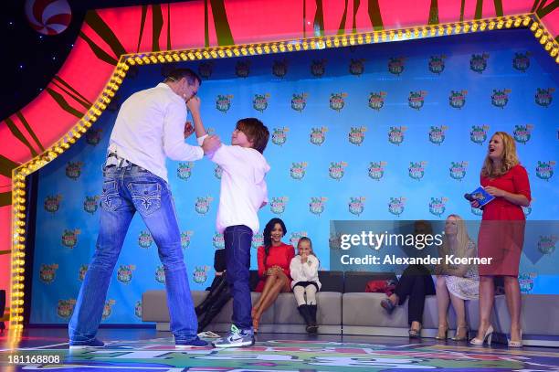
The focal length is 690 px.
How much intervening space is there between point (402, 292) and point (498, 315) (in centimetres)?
96

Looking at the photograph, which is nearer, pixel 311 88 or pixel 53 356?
pixel 53 356

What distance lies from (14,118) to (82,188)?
152cm

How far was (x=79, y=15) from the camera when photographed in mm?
7254

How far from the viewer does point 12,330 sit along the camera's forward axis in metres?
6.73

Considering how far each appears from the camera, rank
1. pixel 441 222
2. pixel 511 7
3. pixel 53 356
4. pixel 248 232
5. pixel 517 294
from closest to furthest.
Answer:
pixel 53 356
pixel 248 232
pixel 517 294
pixel 511 7
pixel 441 222

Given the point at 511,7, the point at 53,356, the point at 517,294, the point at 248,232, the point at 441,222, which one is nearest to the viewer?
the point at 53,356

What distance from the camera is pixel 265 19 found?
680 centimetres

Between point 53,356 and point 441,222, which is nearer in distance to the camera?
point 53,356

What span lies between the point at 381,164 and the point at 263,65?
1842mm

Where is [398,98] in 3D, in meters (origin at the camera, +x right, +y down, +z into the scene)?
(1.37, -1.01, 7.91)

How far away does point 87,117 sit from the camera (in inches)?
279

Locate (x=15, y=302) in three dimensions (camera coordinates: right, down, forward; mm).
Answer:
(-2658, 1175, 6922)

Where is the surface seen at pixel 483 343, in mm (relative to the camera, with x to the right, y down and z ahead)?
(1604, 1235, 5410)

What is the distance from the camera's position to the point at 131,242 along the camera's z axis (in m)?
8.22

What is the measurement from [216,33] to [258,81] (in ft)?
4.62

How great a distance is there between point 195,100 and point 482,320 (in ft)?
9.26

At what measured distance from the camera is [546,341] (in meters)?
5.37

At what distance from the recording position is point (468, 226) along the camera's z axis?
23.5 ft

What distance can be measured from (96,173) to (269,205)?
2.15 m

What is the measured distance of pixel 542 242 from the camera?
754cm

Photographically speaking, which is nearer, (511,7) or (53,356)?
(53,356)

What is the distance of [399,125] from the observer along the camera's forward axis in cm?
789
